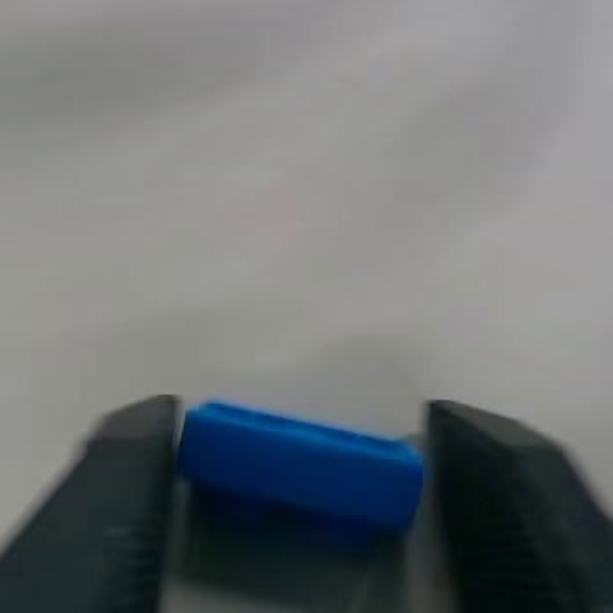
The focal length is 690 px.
Along whichever side is longest, how long is the small blue block located at [299, 463]? A rough figure will do.
3 centimeters.

At what distance from the camera does the small blue block located at [299, 463] appear? A rough figure will do.
9 centimeters.

What does the small blue block located at [299, 463] measure across? A rough figure will do.
1 centimeter.

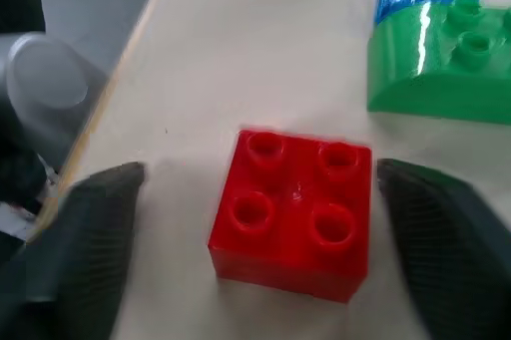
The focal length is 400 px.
At what distance from the camera does the red block located at [293, 215] appear? A rough figure will do.
8 centimeters.

What does the red block located at [293, 215] measure across? A rough figure will do.
3 centimeters.

